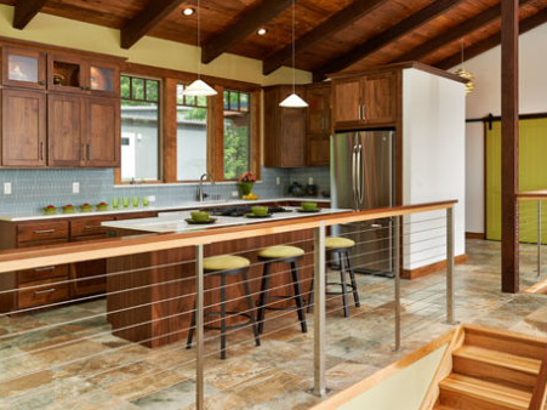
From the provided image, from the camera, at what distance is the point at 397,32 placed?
7546 mm

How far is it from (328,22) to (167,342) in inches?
193

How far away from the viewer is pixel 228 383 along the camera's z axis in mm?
3124

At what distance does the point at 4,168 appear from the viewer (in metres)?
4.99

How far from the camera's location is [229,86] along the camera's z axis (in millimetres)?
7419

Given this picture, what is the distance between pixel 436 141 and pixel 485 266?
5.53 ft

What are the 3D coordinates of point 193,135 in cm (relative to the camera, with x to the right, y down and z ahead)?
(-107, -93, 712)

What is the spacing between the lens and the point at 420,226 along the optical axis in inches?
240

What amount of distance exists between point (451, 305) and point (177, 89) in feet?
14.4

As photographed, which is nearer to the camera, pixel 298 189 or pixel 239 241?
pixel 239 241

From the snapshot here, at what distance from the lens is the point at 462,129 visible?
691 centimetres

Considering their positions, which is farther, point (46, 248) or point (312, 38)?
point (312, 38)

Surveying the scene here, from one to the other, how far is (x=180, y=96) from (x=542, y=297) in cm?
475

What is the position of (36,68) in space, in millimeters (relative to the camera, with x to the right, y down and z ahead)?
(-2259, -1305, 5111)

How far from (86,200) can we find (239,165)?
2468 millimetres

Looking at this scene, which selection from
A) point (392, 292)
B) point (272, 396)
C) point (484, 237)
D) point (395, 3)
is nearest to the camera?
point (272, 396)

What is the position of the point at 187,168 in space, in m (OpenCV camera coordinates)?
(-1.14, -0.49, 7.08)

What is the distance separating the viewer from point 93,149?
5604 mm

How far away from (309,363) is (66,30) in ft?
14.4

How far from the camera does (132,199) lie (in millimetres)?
6182

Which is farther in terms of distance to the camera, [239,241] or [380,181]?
[380,181]

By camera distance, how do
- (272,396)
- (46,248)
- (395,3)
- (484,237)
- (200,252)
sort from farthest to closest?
(484,237)
(395,3)
(272,396)
(200,252)
(46,248)

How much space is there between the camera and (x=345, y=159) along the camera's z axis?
6.37 metres
